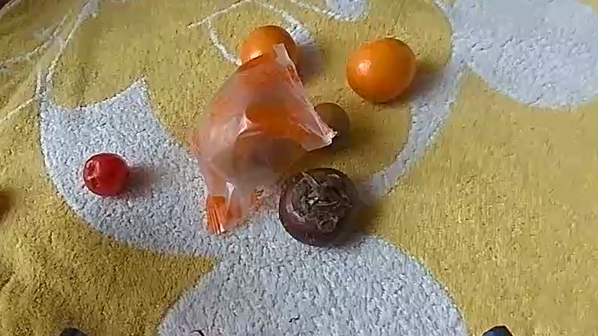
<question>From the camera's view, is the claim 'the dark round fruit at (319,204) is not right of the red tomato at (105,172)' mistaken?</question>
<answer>Yes.</answer>
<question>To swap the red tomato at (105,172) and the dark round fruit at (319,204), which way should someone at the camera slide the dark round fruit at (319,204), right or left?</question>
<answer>Left.</answer>
